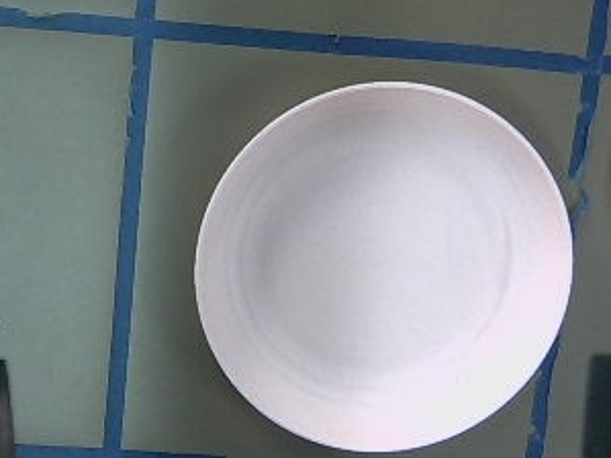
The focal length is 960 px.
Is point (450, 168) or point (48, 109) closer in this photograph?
point (48, 109)

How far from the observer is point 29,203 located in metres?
0.493

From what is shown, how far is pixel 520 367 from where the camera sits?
0.526 meters

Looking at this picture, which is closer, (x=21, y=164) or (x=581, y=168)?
(x=21, y=164)

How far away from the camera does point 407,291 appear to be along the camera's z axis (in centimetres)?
52.9

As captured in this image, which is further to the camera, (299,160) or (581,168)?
(581,168)

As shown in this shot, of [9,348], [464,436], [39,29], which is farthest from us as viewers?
[464,436]

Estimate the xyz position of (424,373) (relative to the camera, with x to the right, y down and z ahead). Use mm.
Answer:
(64, 78, 539)

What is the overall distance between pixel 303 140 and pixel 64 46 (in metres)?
0.132

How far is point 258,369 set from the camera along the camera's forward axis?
1.686 ft

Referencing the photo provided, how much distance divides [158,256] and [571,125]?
0.763 ft

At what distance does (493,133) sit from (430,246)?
0.071 m

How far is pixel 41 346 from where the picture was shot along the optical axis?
51.3 centimetres

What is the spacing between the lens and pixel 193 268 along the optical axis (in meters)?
0.515

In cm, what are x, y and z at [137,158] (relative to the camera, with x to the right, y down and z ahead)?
(-8.8, -3.7, 49.6)

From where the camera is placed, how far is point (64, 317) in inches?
20.13

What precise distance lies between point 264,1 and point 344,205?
0.379 feet

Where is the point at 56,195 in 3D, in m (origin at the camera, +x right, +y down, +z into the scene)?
(-0.131, -0.017, 0.494)

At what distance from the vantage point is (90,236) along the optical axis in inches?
19.77

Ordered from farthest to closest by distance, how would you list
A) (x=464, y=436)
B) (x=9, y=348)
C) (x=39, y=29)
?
(x=464, y=436), (x=9, y=348), (x=39, y=29)

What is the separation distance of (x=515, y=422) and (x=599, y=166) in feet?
0.497

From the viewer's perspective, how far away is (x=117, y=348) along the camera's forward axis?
519 mm

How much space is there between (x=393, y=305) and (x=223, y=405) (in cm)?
10.8
